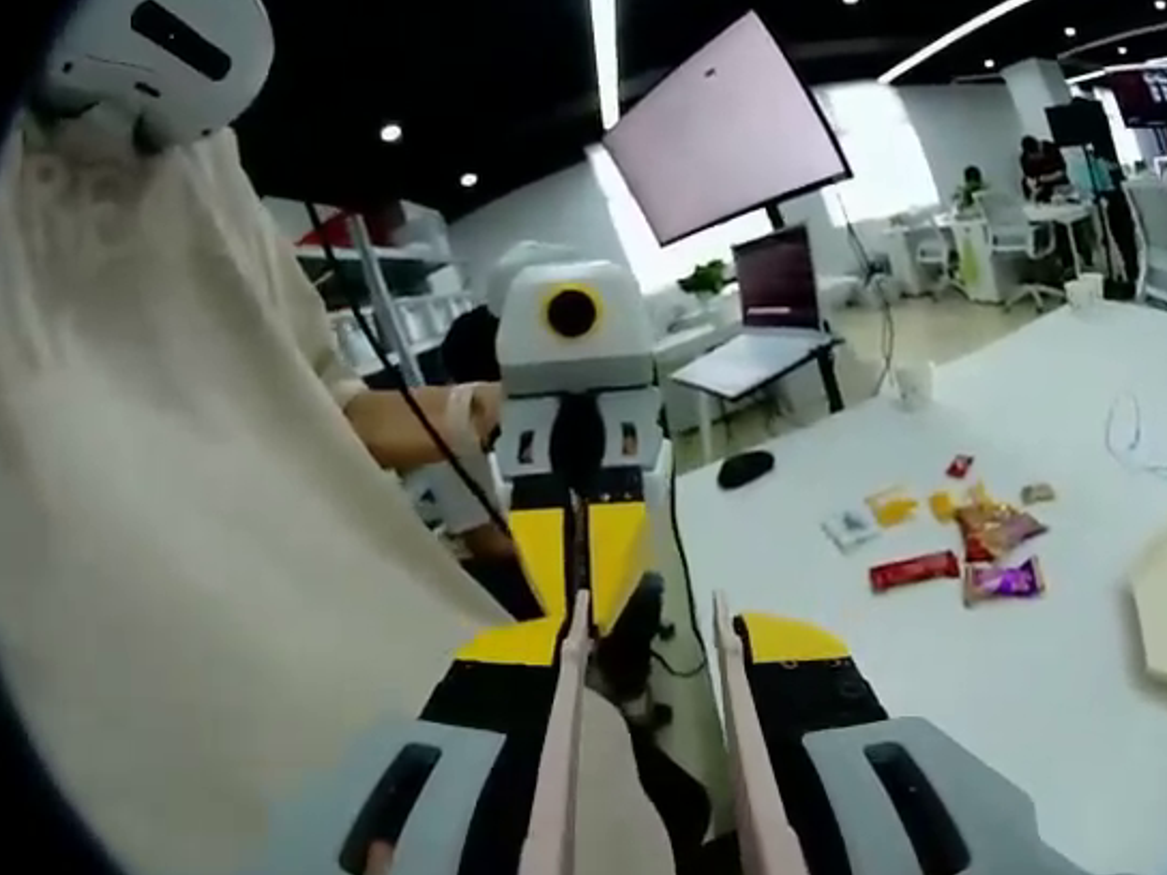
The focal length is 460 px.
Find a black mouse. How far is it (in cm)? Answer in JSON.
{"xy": [743, 466], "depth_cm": 72.8}
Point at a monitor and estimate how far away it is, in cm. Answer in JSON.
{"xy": [728, 138], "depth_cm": 78.2}
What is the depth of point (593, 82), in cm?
312.4
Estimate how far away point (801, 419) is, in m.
2.63
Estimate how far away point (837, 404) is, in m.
1.10
